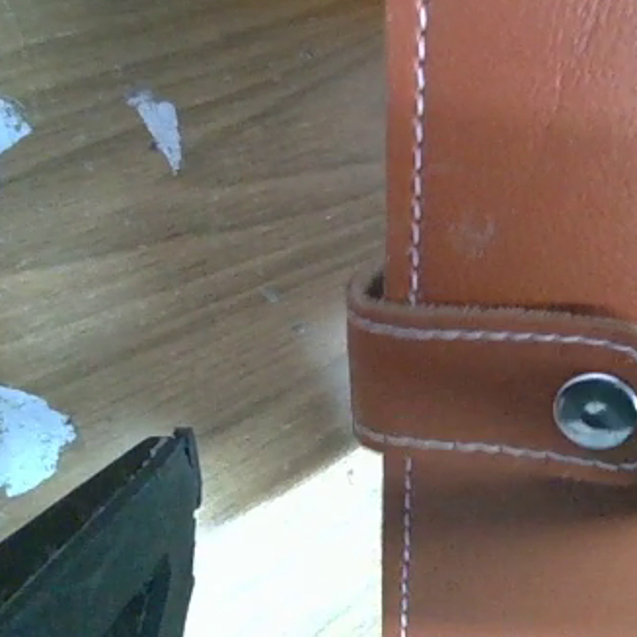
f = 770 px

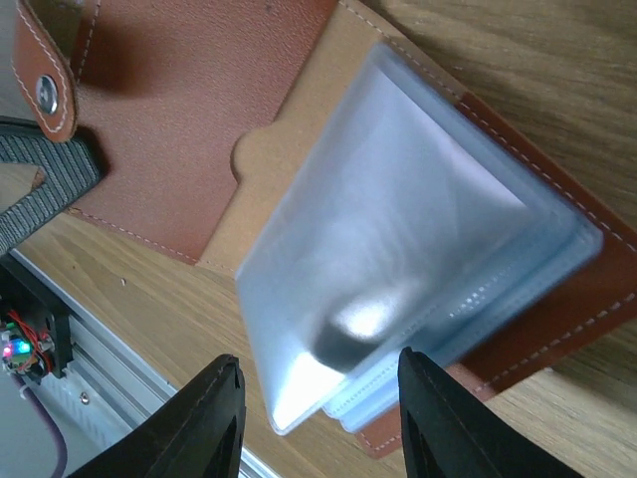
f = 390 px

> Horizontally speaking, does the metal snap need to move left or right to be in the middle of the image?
right
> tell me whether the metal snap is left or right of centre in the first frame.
right
